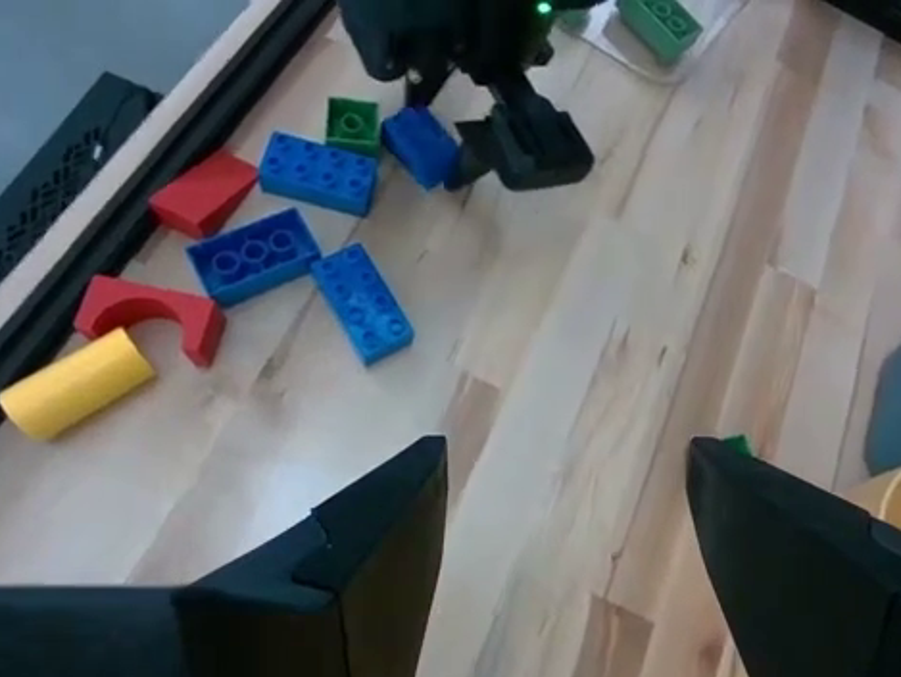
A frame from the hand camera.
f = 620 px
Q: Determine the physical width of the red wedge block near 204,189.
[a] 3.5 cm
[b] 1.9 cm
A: a
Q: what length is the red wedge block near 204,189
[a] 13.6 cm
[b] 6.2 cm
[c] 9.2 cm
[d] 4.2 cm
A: b
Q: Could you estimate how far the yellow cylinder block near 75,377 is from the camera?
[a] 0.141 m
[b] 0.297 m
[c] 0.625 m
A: b
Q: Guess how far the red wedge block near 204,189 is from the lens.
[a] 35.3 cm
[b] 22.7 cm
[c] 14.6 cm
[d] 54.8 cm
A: a
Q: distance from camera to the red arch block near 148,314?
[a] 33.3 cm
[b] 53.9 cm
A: a
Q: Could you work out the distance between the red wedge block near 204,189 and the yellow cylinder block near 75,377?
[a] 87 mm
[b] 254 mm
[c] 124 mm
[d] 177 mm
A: c
